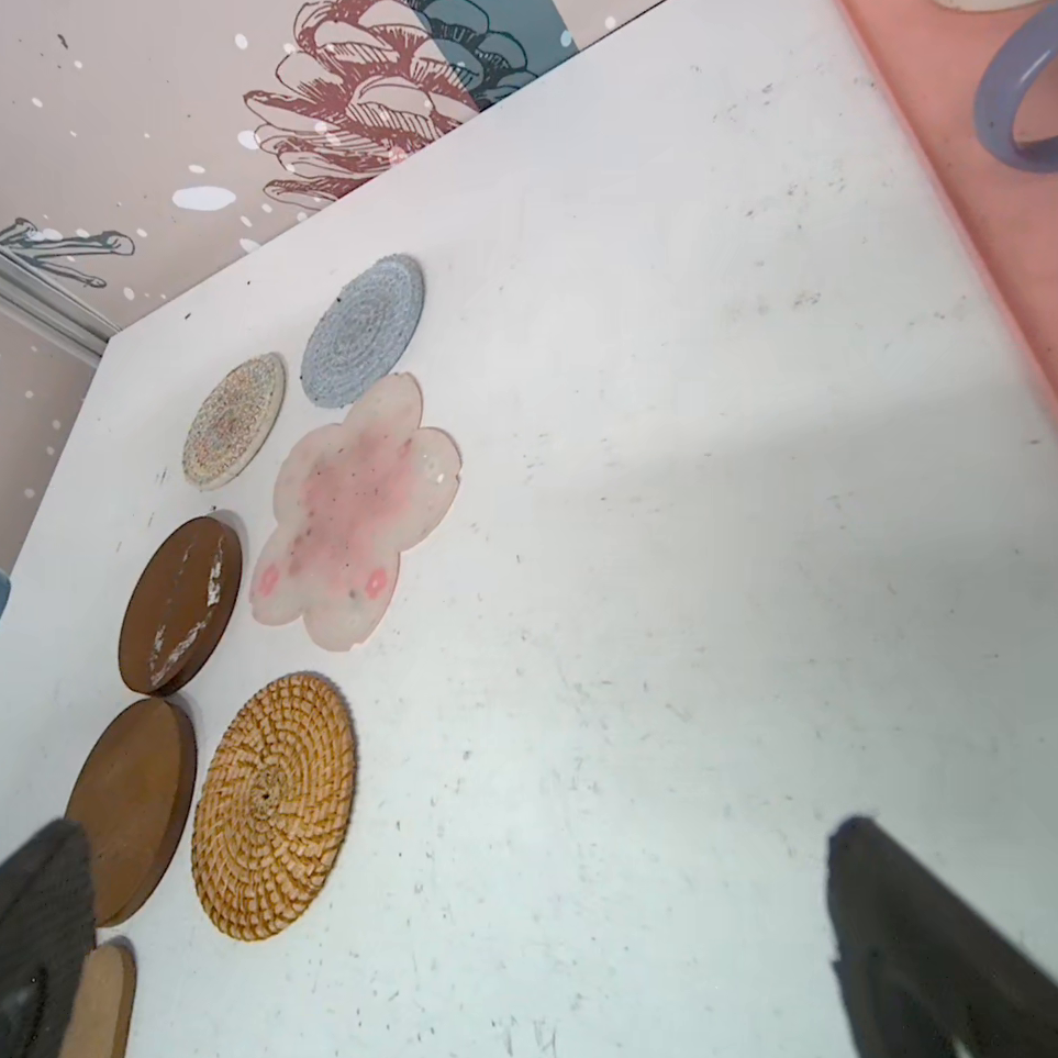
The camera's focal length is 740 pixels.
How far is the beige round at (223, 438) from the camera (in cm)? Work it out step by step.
Physical size: about 10.6 cm
Endpoints: (197, 486), (272, 353)
Size in the image = sqrt((272 - 197)^2 + (486 - 353)^2) = 153 px
Depth = focal length * physical size / size in the image = 740 * 10.6 / 153 = 51.3 cm
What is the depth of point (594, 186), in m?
0.413
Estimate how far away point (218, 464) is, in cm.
52.9
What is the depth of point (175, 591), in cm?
47.7
